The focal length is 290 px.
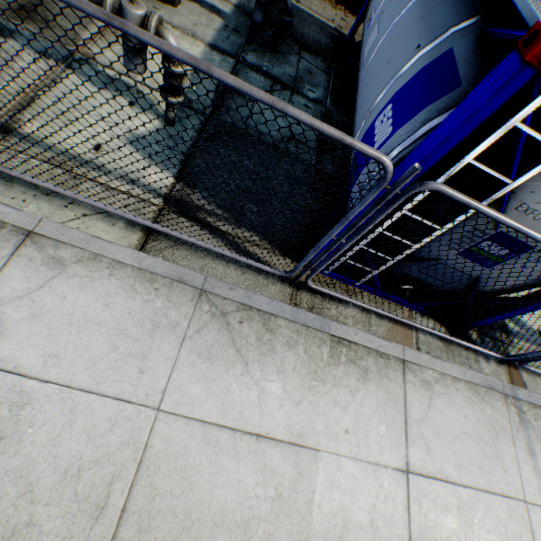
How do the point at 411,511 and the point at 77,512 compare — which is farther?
the point at 411,511

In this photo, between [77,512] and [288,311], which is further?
[288,311]

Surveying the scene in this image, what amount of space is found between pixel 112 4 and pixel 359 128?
338cm

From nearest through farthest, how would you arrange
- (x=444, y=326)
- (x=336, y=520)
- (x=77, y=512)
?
1. (x=77, y=512)
2. (x=336, y=520)
3. (x=444, y=326)

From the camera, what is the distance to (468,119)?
213 centimetres

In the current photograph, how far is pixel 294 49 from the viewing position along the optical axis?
6.81 meters

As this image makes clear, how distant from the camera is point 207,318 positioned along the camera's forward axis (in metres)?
3.37

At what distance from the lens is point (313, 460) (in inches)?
123

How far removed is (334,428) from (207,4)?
8.31 m

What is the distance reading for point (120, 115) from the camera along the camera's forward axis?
4.18 meters

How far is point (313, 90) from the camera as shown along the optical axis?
20.8 feet

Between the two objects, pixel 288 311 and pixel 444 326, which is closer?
pixel 288 311

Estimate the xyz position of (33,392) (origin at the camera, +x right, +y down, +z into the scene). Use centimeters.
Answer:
(-207, 107, 253)

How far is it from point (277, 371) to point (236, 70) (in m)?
5.54

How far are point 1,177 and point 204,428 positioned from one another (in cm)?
348

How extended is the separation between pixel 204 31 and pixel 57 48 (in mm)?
2788

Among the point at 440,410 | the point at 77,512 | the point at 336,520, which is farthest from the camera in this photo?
the point at 440,410

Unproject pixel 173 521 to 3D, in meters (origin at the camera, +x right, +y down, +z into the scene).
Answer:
(-0.84, 2.15, 2.51)

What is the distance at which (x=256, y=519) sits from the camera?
107 inches

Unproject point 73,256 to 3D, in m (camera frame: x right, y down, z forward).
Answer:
(-2.12, -0.15, 3.13)

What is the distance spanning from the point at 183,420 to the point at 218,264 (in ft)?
5.79

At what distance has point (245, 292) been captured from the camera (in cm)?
369

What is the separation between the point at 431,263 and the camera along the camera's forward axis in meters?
3.59
